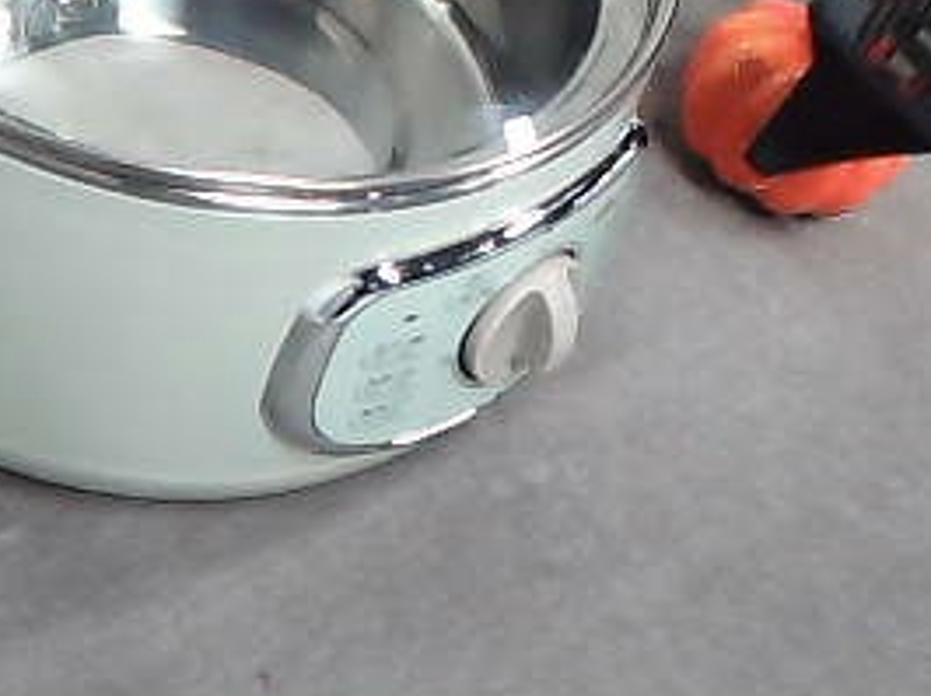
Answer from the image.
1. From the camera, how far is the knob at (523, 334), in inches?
~15.8 in
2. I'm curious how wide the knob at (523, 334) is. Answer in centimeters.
~3.5 cm
